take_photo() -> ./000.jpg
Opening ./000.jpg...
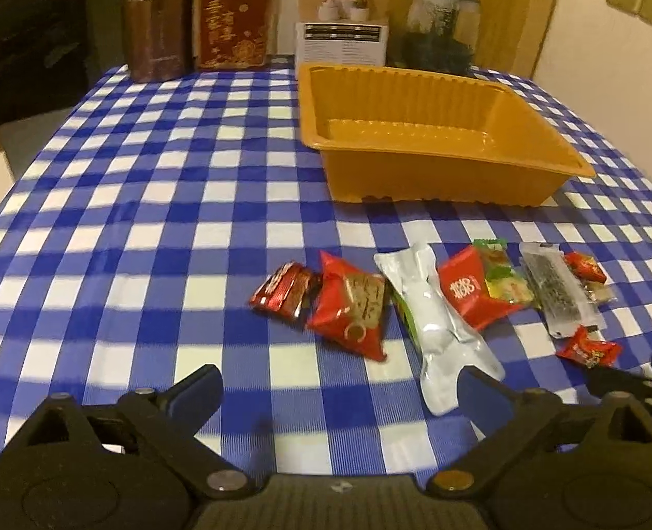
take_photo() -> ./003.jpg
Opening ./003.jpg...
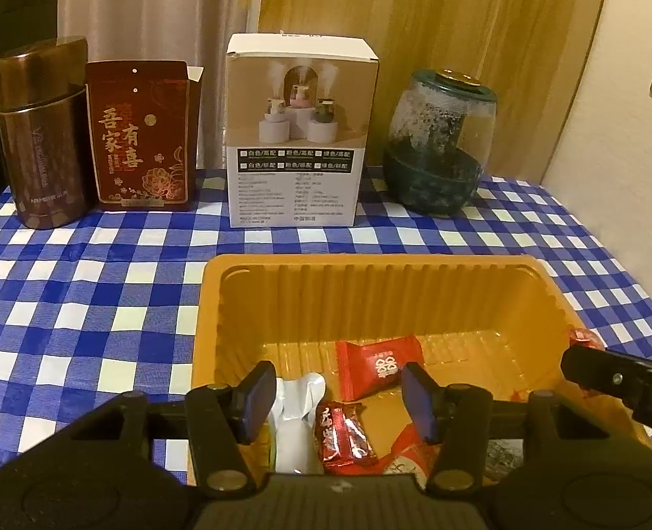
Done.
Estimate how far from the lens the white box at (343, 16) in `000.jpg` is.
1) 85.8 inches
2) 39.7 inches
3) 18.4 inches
3)

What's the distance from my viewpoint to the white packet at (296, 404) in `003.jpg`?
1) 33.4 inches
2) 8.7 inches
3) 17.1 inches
2)

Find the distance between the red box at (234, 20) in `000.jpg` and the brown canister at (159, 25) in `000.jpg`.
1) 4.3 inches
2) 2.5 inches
1)

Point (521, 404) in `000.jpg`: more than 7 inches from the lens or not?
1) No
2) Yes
1)

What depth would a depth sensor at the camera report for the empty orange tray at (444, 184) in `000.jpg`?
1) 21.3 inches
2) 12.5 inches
2)

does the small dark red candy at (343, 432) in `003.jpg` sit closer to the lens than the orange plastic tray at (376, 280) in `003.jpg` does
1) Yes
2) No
1)

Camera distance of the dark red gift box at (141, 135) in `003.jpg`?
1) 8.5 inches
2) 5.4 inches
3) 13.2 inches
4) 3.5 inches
3)

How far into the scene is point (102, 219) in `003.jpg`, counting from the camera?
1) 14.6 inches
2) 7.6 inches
1)

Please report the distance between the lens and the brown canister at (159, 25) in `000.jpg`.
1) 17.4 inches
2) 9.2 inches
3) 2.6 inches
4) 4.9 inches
1)

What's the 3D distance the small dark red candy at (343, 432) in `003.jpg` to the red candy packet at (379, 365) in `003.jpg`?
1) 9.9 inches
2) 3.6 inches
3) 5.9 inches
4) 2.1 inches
4)

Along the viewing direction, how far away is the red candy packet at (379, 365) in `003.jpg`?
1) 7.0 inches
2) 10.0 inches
2)

